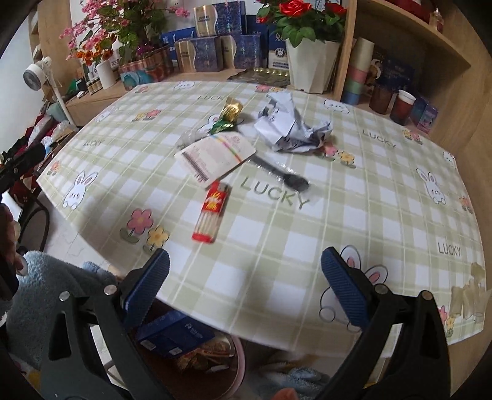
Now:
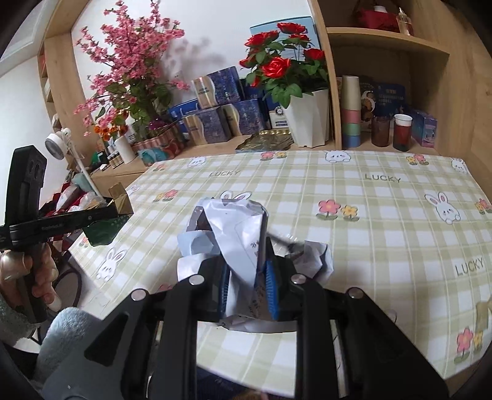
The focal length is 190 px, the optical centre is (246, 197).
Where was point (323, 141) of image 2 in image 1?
[321, 90]
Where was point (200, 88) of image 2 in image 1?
[201, 16]
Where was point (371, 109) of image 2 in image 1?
[376, 77]
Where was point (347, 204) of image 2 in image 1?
[345, 151]
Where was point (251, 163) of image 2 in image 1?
[244, 92]
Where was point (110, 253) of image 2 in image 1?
[79, 177]
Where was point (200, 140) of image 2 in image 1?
[189, 67]
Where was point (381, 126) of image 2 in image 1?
[382, 95]
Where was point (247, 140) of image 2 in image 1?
[240, 73]
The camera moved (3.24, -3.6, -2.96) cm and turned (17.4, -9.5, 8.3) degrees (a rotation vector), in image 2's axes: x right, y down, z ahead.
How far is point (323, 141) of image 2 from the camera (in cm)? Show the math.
In image 1: (321, 90)
Lens distortion: too large to triangulate
Estimated depth ≈ 57.7 cm
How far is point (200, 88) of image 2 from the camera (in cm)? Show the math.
In image 1: (201, 16)
Lens distortion: too large to triangulate
Estimated depth ≈ 74.8 cm
